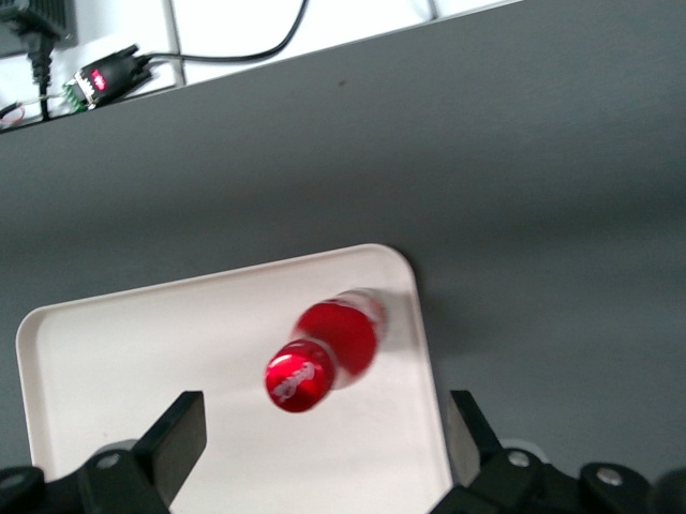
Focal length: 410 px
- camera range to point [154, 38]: 385 mm
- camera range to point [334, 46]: 358 mm
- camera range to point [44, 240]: 393 mm
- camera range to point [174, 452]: 116 mm
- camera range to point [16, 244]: 397 mm
